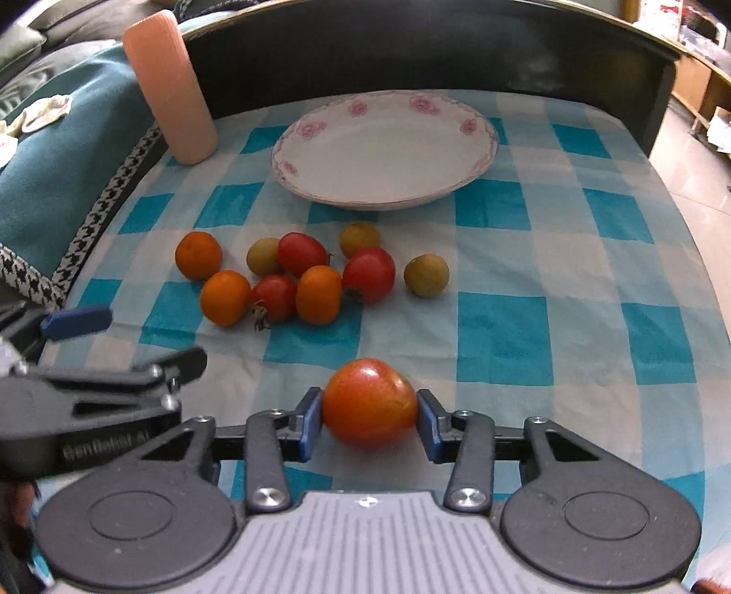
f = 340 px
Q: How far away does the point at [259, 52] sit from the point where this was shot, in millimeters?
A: 293 mm
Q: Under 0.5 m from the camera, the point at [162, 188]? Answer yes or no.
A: yes
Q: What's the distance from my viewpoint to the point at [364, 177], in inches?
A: 10.1 in
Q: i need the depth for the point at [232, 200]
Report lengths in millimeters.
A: 276 mm
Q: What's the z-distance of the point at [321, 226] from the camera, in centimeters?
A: 24.3 cm
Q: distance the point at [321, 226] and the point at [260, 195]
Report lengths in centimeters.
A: 7.7 cm
